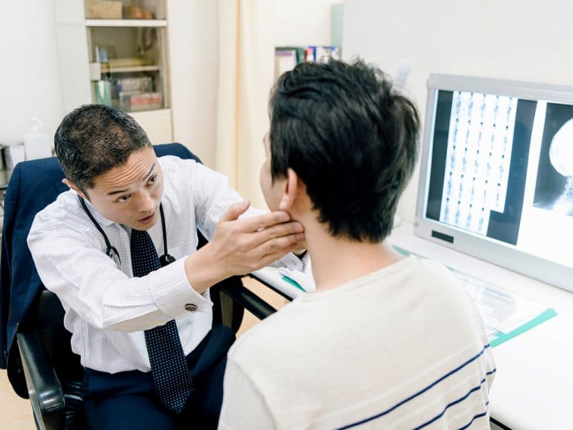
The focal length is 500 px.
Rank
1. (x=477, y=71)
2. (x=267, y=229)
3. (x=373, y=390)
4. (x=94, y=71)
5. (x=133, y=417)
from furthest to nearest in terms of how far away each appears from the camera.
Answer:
(x=94, y=71) > (x=477, y=71) > (x=133, y=417) > (x=267, y=229) > (x=373, y=390)

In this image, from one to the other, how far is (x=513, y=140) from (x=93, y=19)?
2313 mm

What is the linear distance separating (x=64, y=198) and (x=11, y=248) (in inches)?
9.6

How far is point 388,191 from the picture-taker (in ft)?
2.67

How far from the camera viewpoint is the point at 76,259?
1.17m

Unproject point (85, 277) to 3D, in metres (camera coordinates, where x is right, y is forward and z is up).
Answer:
(-0.45, 1.13, -0.14)

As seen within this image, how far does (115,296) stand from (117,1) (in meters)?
2.37

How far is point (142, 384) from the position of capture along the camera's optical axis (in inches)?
51.8

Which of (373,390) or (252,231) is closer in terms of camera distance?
(373,390)

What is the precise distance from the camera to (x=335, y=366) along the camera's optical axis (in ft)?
2.26

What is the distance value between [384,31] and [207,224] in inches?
43.3

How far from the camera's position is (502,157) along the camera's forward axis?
1.52 meters

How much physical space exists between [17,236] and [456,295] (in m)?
1.15

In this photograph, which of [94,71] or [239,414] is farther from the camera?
[94,71]

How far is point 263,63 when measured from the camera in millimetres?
3431

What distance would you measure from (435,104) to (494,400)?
3.15 ft

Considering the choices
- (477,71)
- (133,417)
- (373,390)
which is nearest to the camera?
(373,390)

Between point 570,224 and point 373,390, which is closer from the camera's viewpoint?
point 373,390

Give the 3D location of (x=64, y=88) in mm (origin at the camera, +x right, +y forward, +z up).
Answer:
(-1258, 2863, 717)

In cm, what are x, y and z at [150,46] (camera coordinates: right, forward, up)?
(-85, 313, 105)

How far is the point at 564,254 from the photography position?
4.77ft

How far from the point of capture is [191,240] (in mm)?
1498

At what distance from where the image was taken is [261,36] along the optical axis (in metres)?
3.36
